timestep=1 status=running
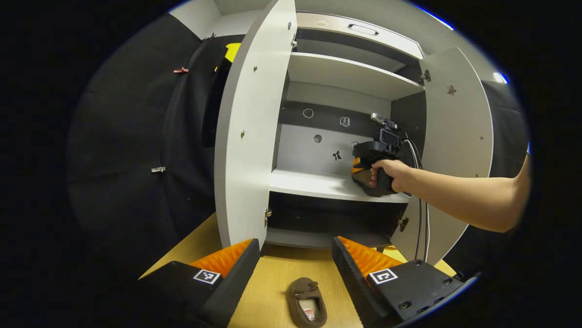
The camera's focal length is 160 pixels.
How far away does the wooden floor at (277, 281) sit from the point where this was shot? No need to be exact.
350 mm.
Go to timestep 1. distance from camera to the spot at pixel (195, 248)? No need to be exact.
439 mm.
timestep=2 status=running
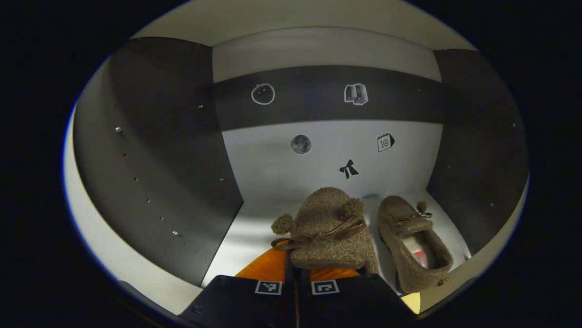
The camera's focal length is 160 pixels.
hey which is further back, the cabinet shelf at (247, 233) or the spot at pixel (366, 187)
The spot at pixel (366, 187).
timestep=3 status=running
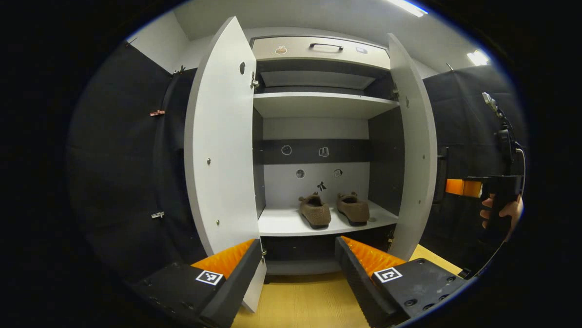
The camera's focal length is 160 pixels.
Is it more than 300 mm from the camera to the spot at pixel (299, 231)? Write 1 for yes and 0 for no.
1
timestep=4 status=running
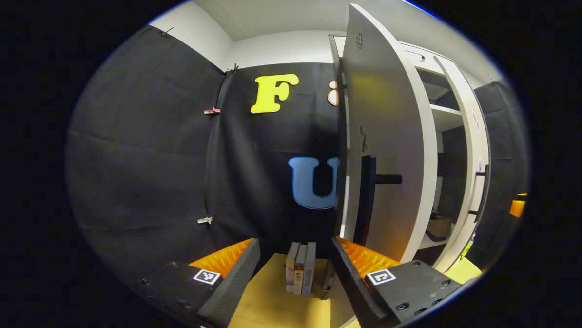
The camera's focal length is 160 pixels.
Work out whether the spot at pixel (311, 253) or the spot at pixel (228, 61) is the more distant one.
The spot at pixel (228, 61).
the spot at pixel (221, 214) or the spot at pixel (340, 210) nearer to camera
The spot at pixel (340, 210).
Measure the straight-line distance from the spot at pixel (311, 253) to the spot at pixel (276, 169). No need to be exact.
532 mm.
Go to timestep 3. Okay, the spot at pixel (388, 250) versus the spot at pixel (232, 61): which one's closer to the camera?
The spot at pixel (232, 61).
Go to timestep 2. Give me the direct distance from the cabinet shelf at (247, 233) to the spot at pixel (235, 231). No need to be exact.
31 mm.
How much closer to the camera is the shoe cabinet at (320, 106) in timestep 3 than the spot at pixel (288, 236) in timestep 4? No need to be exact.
329 mm.
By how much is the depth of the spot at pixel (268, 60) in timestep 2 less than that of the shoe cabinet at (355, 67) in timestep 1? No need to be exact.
148 mm.
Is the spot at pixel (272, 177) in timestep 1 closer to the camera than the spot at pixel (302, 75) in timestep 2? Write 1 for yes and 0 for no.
0
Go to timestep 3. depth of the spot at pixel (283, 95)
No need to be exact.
418 mm.
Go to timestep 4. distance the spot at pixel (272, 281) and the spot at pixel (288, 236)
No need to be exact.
351 mm.
